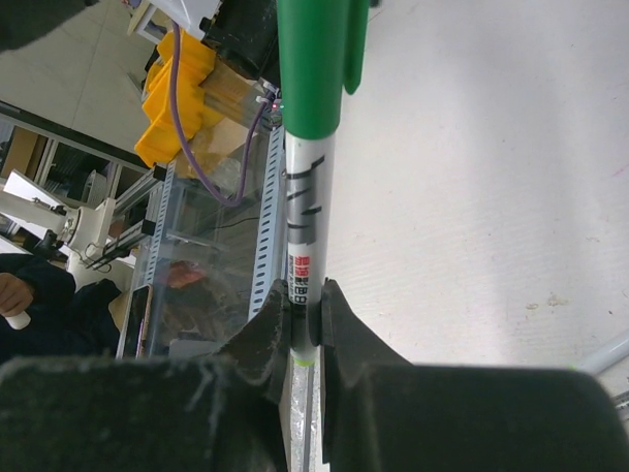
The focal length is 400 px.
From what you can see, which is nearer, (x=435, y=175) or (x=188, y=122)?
(x=435, y=175)

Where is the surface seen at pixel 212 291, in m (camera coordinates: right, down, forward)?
(-0.147, 0.080, 0.573)

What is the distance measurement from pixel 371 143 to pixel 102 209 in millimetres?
846

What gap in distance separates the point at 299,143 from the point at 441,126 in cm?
29.1

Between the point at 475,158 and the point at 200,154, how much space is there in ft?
1.881

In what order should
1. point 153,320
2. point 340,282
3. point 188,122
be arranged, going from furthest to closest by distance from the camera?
point 188,122
point 153,320
point 340,282

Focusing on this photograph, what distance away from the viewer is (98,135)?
2435mm

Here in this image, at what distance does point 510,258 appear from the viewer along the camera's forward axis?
0.872ft

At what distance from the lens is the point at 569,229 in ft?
0.802

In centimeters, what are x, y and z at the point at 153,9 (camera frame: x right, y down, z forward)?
(-78.2, -109.7, 194.3)

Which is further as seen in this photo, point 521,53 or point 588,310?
point 521,53

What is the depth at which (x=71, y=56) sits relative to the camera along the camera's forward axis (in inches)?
93.66

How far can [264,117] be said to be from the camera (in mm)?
588

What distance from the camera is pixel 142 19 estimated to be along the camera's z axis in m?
1.977

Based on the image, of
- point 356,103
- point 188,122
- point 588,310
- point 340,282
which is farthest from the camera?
point 188,122

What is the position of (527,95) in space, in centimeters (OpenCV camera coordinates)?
(15.4, -10.1, 29.0)

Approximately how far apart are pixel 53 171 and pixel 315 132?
316.2cm

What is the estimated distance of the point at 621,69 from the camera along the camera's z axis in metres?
0.249

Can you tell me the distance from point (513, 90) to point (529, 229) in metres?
0.111

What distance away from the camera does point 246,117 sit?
0.653 meters

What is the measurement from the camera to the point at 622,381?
20.5 centimetres

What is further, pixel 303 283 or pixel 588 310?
pixel 588 310

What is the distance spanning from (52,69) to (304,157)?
284.2 cm
